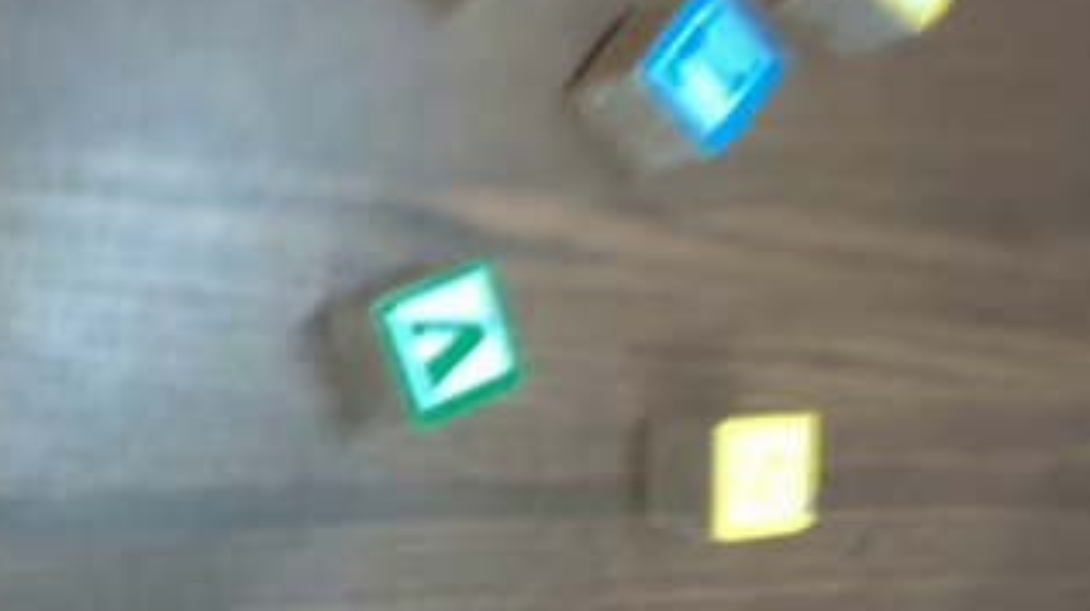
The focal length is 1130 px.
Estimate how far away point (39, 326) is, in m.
0.236
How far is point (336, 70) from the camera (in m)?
0.257
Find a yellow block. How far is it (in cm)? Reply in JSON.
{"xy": [760, 447], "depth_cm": 27.4}
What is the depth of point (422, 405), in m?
0.240
